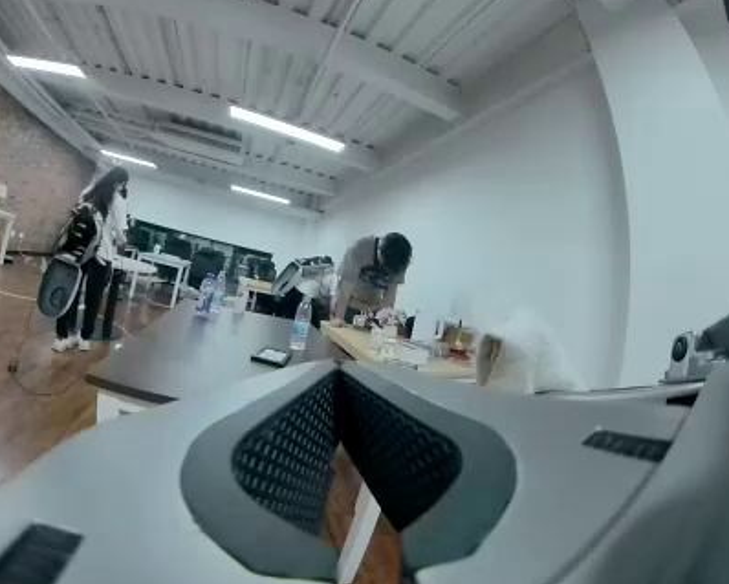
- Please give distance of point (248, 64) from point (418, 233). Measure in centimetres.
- ~257.9 cm
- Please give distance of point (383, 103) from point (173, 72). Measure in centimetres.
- ~259.2 cm
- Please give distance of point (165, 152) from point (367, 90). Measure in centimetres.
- ~387.6 cm
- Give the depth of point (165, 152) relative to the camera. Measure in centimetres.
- ~376.9 cm
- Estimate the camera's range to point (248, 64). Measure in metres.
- ~2.064 m
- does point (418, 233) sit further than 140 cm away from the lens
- yes
